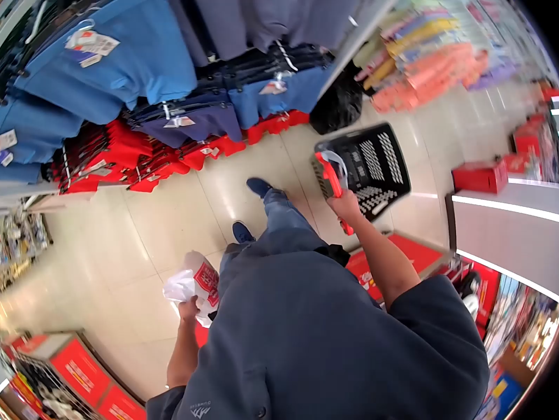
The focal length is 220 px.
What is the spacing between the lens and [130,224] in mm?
1308

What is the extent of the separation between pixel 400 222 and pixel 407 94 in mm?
1362

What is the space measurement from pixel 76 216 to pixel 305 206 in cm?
187.2

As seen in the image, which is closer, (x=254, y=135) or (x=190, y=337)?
(x=190, y=337)

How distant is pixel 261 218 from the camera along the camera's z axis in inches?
51.27

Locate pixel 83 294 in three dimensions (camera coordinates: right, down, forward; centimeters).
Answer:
(-178.9, 81.2, 124.7)

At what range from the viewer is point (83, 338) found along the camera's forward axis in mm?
1191

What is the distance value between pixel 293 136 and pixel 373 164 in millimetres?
543

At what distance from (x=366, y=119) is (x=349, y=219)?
1163 millimetres

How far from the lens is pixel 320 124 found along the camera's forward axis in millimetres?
1277

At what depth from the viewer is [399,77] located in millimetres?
684

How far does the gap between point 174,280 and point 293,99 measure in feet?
2.620

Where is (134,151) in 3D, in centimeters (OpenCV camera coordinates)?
(-48.5, -20.0, 58.9)

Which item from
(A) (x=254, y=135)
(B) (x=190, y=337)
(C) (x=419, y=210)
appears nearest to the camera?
(B) (x=190, y=337)

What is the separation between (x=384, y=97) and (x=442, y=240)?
5.332 ft

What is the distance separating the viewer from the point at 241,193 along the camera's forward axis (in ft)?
4.450

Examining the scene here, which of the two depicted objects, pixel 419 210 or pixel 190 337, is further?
pixel 419 210

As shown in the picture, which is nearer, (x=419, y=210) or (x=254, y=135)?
(x=254, y=135)

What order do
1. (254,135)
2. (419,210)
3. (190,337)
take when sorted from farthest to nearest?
(419,210), (254,135), (190,337)

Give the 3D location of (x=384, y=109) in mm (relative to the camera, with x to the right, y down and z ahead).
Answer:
(515, -471, 856)

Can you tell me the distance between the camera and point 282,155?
1.368m

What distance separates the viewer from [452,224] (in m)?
1.563

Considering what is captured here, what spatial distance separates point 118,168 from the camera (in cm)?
62.8
